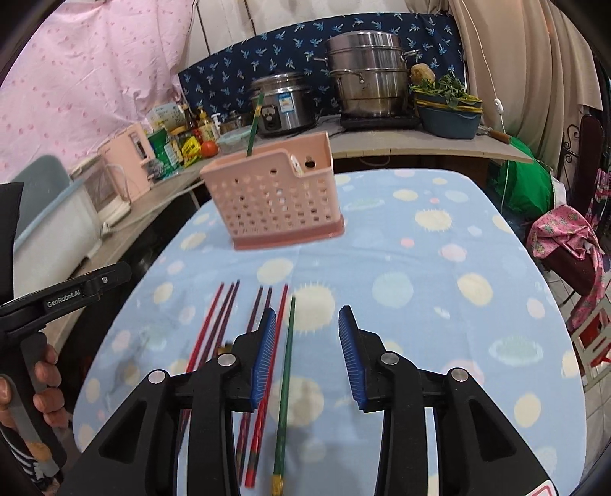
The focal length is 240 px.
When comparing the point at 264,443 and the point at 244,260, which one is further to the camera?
the point at 244,260

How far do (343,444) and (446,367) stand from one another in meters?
0.11

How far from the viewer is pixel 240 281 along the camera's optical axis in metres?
0.33

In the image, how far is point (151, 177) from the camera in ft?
2.18

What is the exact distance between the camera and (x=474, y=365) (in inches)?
6.38

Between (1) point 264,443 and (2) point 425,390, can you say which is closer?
(2) point 425,390

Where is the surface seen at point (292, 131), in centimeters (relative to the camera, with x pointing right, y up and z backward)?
(-5.7, 48.8, -83.4)

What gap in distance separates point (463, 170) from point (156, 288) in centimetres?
89.3

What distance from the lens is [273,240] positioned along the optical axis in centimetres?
36.6

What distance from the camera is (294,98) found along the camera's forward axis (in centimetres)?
74.6

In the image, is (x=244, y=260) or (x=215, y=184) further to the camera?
(x=244, y=260)

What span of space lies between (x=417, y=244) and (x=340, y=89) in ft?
2.17

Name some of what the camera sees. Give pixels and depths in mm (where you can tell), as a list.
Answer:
- pink perforated utensil holder [275,198]: 316 mm
- pink bag [564,237]
- steamer pot [366,72]: 555 mm

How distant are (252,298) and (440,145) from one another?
61.9 cm

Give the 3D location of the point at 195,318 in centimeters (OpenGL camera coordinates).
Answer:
(-15.2, -8.4, -29.1)

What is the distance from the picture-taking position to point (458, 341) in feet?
0.61

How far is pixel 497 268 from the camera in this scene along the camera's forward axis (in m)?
0.23

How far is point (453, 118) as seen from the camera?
50.6 cm
